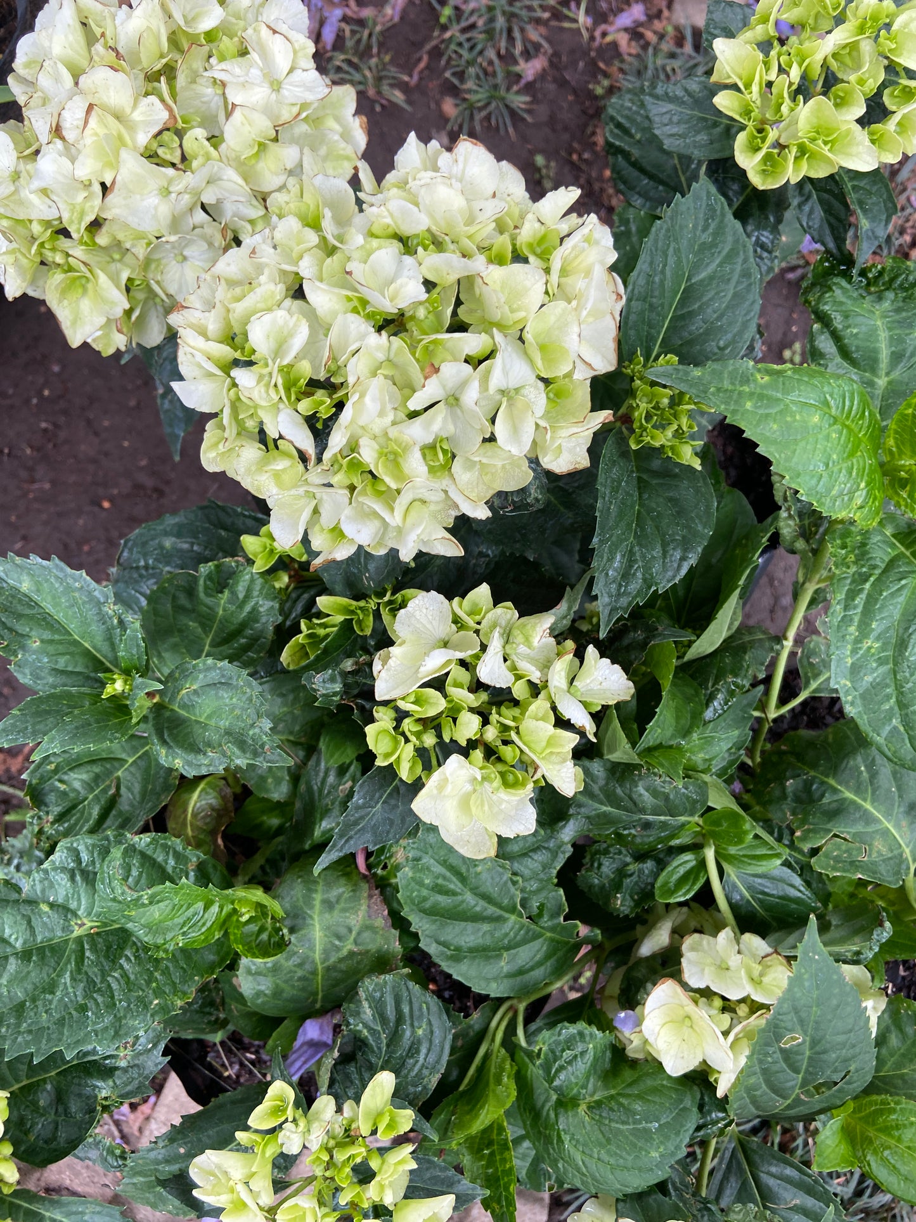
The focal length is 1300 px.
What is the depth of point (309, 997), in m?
0.59
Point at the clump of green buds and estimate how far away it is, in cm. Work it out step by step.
Location: (483, 711)
Opposite edges: (477, 589), (494, 853)
Apparent span = sqrt((494 - 477)**2 + (853 - 589)**2) = 265 px
Actual span ~ 9.4 cm
Distance = focal length * actual span / apparent span = 1300 * 9.4 / 265 = 46.1 cm
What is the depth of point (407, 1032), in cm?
54.5
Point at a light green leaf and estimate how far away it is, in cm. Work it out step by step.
Location: (799, 427)
Opposite edges: (667, 366), (882, 485)
Apparent span = sqrt((882 - 667)**2 + (485 - 366)**2) = 246 px
Actual span ~ 8.9 cm
Distance = focal length * actual span / apparent span = 1300 * 8.9 / 246 = 47.0 cm
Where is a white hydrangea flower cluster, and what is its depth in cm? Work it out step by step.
Location: (400, 349)
Opposite edges: (203, 455), (610, 238)
Apparent span = sqrt((610 - 203)**2 + (455 - 238)**2) = 461 px
Actual span ~ 15.6 cm
Distance = focal length * actual span / apparent span = 1300 * 15.6 / 461 = 44.0 cm
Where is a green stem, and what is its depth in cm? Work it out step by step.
Location: (786, 648)
Opposite edges: (755, 768), (823, 540)
Apparent span = sqrt((823 - 755)**2 + (768 - 540)**2) = 238 px
Actual span ~ 10.9 cm
Distance = focal length * actual span / apparent span = 1300 * 10.9 / 238 = 59.5 cm
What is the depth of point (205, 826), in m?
0.62
